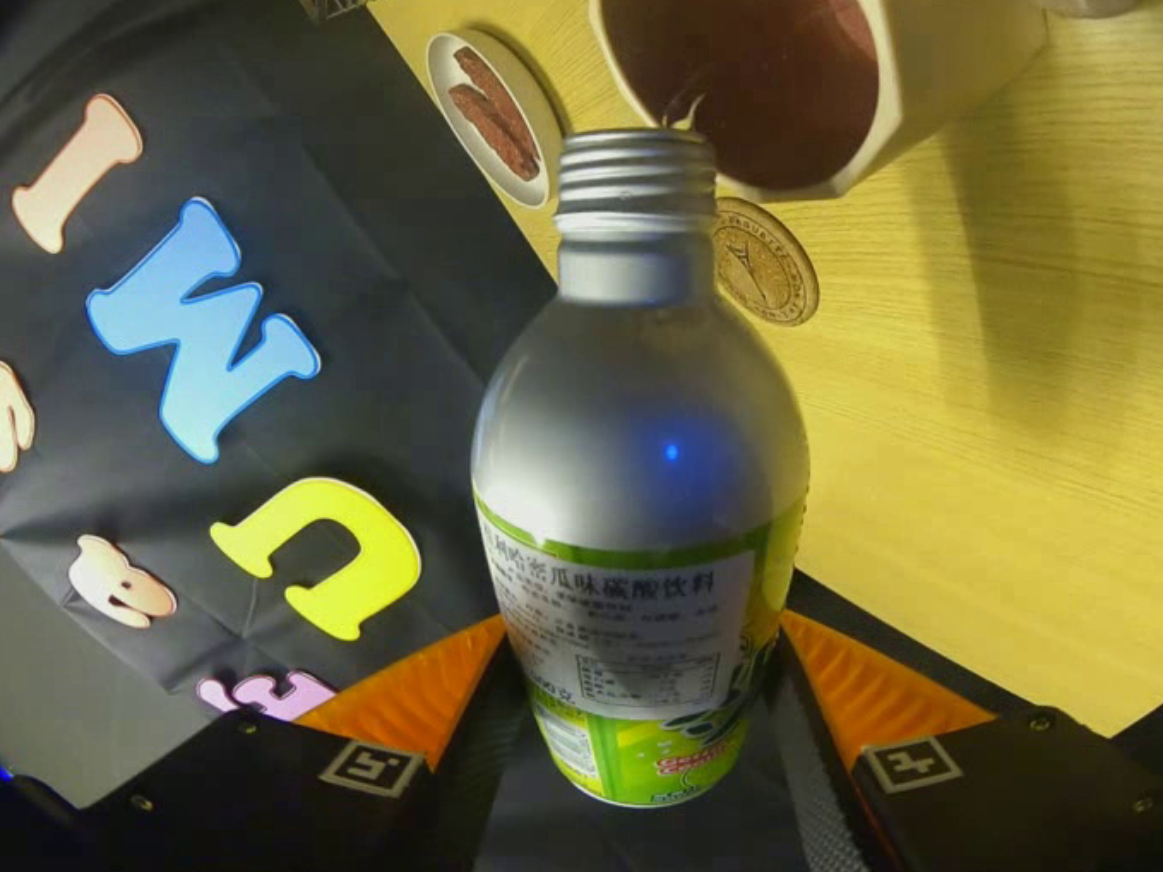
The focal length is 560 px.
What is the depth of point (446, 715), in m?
0.09
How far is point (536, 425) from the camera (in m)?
0.09
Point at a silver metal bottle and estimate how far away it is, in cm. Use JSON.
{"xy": [641, 468], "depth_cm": 8.0}
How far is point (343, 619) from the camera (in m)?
0.79
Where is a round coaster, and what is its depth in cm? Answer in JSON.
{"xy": [763, 268], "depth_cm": 34.7}
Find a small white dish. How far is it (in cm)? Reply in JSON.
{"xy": [528, 191], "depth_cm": 48.2}
